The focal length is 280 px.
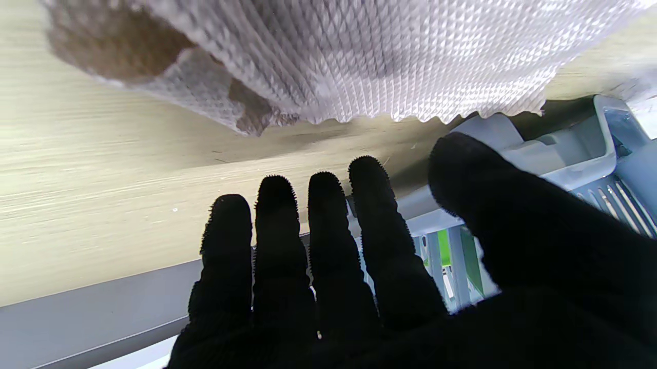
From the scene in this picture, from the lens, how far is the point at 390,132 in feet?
0.623

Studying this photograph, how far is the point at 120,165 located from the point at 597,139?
0.326 meters

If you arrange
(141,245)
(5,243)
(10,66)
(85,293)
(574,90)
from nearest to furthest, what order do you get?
(10,66) < (5,243) < (574,90) < (141,245) < (85,293)

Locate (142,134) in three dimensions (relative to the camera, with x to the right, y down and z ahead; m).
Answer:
(-0.078, -0.020, 0.115)

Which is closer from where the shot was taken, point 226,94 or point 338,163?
point 226,94

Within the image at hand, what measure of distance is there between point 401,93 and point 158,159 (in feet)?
0.399

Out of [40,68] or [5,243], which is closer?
[40,68]

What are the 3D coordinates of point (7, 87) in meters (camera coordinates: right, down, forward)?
(-0.092, -0.027, 0.078)

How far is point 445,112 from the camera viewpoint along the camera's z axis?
0.160 metres

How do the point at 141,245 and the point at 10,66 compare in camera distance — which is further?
the point at 141,245

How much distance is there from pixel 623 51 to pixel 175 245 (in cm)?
41.6

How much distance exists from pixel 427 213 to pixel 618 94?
0.230 m

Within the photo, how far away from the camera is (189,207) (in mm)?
213

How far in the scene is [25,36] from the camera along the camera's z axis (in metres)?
0.067

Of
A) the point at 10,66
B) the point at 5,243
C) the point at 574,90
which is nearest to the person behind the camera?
the point at 10,66

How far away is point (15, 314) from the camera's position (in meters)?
0.403

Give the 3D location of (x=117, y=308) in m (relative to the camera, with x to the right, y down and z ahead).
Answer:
(-0.356, 0.210, 0.461)

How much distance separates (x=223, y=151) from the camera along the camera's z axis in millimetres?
147

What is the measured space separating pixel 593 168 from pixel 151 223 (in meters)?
0.318

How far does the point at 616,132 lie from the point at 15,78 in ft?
1.411

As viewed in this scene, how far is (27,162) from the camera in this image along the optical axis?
110 millimetres

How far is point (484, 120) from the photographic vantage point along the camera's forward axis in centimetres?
20.4

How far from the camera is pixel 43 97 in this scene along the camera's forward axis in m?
0.084
